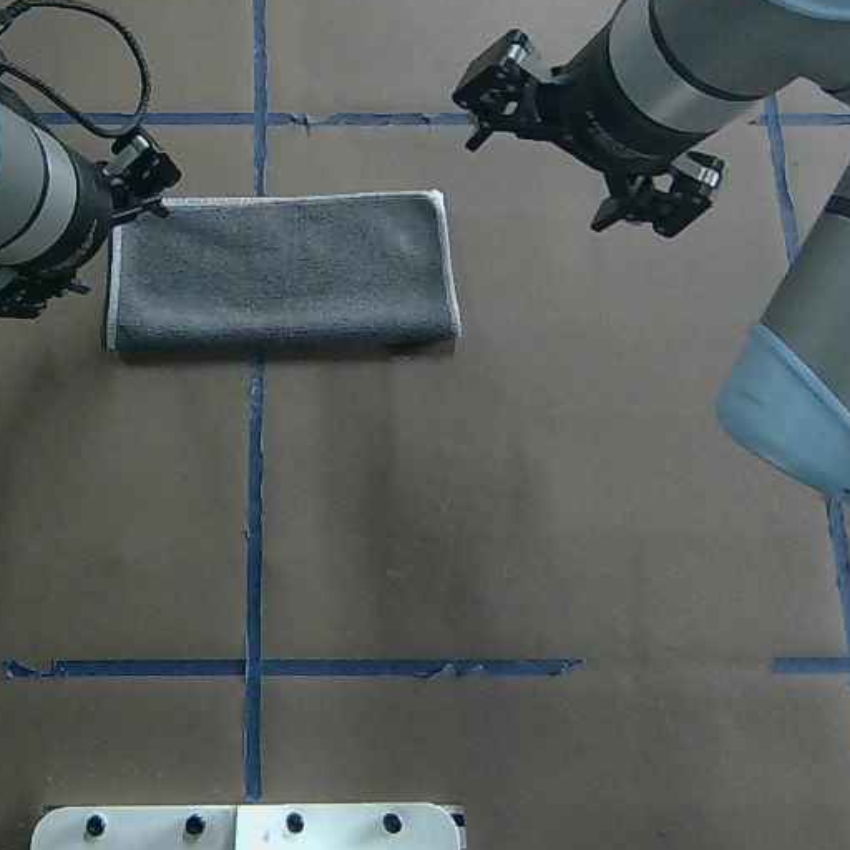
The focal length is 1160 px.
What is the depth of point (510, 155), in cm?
89.2
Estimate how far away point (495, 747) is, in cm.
73.9
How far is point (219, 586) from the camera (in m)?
0.773
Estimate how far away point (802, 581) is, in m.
0.780
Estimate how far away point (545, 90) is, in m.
0.626
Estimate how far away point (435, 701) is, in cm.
75.1
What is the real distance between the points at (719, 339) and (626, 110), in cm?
33.7
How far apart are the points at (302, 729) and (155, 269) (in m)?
0.329
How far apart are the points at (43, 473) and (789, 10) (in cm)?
56.0
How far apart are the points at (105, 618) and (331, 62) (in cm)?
44.9
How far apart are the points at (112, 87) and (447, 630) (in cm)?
47.0
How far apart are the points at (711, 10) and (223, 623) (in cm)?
49.8
